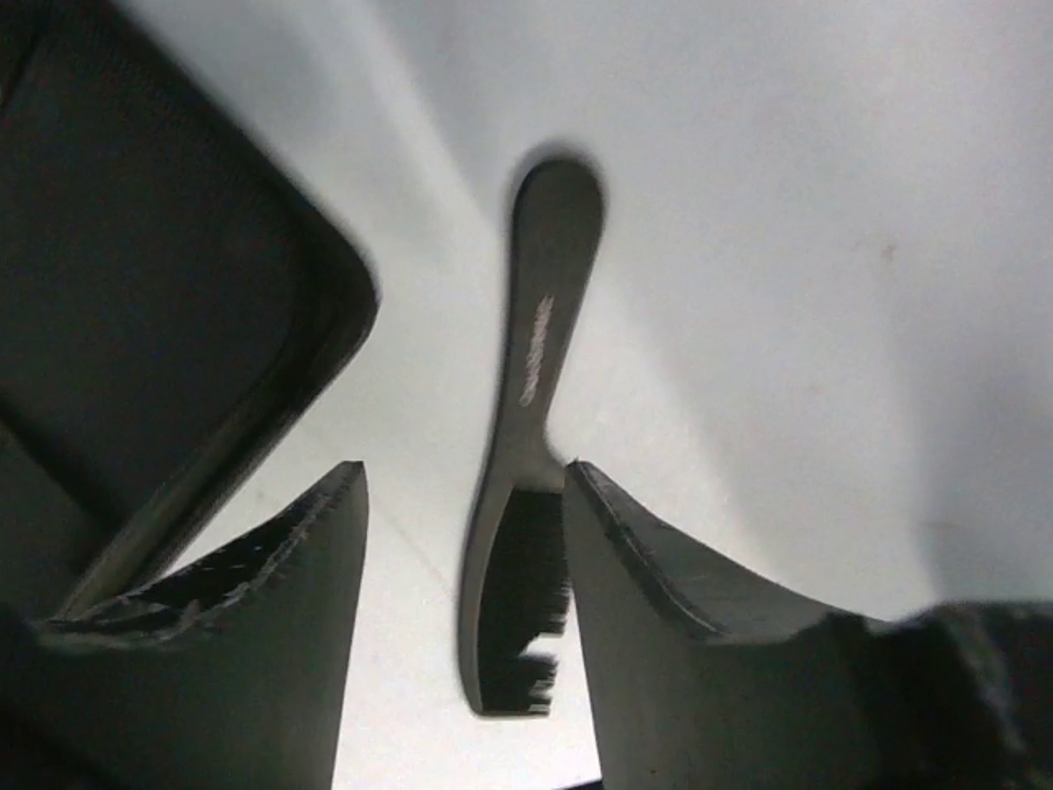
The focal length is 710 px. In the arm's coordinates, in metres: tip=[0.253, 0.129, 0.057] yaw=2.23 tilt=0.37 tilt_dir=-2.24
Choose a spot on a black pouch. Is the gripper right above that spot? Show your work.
Black pouch: pixel (71, 297)
Spot straight below the gripper: (483, 372)
Error right in the image ≈ -0.093 m
Error up in the image ≈ 0.028 m
Image right, in the arm's axes = (cos(yaw), sin(yaw)) = (cos(2.23), sin(2.23)) = (-0.612, 0.790)
Image up, in the arm's axes = (-sin(yaw), cos(yaw)) = (-0.790, -0.612)
Move = error right × image right + error up × image up = -0.093 × (-0.612, 0.790) + 0.028 × (-0.790, -0.612) = (0.035, -0.091) m
New position = tip + move = (0.253, 0.129) + (0.035, -0.091) = (0.288, 0.038) m
Distance to move = √(0.035² + (-0.091)²) = 0.097 m
Lined up (within 0.02 m)? 0.097 ≥ 0.02, so no
